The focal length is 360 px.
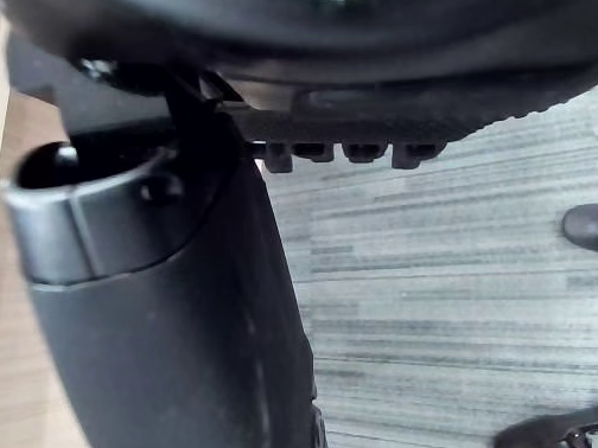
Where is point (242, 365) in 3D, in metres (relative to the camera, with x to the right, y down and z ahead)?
(-0.010, 0.025, 0.061)

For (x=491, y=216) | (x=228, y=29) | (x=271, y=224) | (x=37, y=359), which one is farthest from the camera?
(x=491, y=216)

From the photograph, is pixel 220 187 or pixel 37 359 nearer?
pixel 220 187

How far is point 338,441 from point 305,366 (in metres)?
0.658

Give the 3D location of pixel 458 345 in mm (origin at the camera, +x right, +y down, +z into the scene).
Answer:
(257, 196, 561)

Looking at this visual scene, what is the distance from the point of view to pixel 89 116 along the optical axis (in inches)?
2.02

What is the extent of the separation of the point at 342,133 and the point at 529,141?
0.605 m

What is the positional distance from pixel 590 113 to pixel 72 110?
0.683m

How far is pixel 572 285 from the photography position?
0.502 metres

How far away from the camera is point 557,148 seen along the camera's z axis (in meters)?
0.536

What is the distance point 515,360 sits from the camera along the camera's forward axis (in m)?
0.521

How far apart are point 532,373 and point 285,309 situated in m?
0.593

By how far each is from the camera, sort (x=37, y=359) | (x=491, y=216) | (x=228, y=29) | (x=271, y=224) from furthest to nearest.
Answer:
(x=491, y=216) → (x=37, y=359) → (x=271, y=224) → (x=228, y=29)

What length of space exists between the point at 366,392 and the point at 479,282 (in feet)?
0.896

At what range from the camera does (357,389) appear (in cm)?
62.7

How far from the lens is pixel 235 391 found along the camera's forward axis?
0.061m

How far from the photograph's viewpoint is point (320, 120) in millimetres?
71

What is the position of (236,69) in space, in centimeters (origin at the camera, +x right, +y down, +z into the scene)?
(-0.9, -2.2, 5.2)

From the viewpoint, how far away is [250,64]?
51 mm

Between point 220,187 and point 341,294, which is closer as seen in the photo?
point 220,187

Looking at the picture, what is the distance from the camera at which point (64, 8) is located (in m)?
0.043

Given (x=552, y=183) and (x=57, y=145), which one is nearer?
(x=57, y=145)

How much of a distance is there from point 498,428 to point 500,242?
0.921 ft
